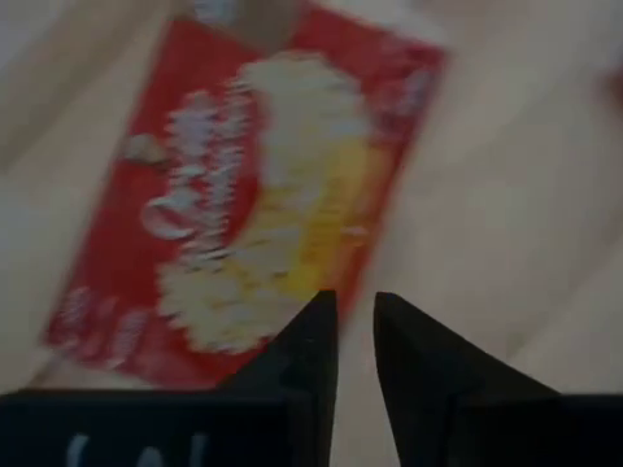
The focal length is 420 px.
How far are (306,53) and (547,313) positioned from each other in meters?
0.151

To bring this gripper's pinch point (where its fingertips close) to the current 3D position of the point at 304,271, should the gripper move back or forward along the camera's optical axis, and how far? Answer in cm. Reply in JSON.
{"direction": "forward", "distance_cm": 4.7}

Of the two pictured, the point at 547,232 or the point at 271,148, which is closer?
the point at 271,148

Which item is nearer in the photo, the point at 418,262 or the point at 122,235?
the point at 122,235

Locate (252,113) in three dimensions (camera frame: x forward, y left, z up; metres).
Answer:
(0.152, 0.021, 0.043)

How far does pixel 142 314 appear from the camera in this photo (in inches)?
6.00

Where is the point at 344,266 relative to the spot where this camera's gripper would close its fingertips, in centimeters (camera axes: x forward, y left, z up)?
(4.8, 0.0, 0.8)

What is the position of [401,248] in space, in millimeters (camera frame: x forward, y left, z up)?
(178, -38, -6)

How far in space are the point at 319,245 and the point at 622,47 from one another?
0.168 meters

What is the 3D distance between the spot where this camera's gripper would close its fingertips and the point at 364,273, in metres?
0.067

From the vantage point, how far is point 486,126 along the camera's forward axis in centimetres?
18.1

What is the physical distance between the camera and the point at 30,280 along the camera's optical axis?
6.45 inches

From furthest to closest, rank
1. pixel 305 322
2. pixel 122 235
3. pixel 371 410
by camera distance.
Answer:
pixel 371 410, pixel 122 235, pixel 305 322

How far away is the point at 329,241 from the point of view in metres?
0.156

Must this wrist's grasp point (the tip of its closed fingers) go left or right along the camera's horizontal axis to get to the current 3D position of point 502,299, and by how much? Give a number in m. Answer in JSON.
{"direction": "right", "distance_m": 0.071}

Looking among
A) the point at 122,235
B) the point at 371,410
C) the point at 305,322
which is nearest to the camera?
the point at 305,322

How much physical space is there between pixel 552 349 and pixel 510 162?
86 millimetres

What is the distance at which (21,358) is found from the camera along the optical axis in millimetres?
164

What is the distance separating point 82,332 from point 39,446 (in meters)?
0.131

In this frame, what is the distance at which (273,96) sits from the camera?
153 millimetres

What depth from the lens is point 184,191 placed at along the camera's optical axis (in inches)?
5.92

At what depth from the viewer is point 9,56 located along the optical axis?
0.163 m

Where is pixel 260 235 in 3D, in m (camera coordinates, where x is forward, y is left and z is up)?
(0.153, 0.018, -0.001)

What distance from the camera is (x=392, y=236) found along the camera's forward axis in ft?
0.581

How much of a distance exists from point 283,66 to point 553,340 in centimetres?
16.4

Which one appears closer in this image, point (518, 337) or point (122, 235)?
point (122, 235)
